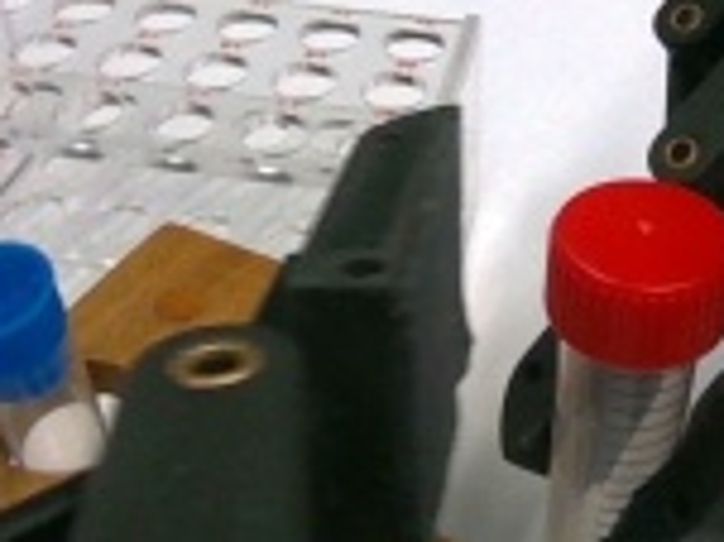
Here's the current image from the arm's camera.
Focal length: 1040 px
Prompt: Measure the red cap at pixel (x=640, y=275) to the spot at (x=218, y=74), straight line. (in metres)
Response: Approximately 0.20 metres.

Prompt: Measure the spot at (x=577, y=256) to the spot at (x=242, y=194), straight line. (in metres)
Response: Approximately 0.19 metres.

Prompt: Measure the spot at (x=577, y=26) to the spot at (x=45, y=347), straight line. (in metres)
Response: Approximately 0.32 metres.

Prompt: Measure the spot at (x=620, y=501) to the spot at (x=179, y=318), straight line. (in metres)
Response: Approximately 0.09 metres.

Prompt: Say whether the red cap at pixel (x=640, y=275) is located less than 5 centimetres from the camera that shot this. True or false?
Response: false

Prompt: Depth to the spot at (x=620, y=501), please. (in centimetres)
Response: Around 13 centimetres.

